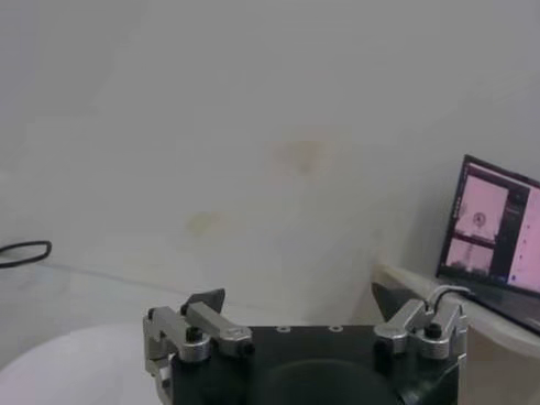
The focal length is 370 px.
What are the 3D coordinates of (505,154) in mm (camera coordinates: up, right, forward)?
(106, 521, 783)

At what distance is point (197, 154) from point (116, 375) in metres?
0.390

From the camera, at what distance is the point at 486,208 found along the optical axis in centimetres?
69.9

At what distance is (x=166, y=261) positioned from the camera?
67.7 cm

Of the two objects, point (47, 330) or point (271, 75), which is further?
point (271, 75)

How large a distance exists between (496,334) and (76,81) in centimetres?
73.7

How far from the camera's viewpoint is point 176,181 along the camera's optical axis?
667 millimetres

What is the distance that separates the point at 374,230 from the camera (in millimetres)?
745

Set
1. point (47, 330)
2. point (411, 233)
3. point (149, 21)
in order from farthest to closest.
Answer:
point (411, 233)
point (149, 21)
point (47, 330)

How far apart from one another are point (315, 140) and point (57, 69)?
0.460 metres

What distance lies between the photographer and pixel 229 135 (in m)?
0.676

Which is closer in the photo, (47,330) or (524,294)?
(47,330)

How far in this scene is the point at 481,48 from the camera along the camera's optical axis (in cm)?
74.6

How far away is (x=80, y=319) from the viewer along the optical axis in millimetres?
493

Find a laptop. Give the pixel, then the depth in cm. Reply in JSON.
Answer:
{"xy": [518, 231], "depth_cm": 72.0}

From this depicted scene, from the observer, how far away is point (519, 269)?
2.378 ft

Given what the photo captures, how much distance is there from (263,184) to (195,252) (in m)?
0.180

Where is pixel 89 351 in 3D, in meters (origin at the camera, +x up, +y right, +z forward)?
(-0.165, -0.199, 0.407)
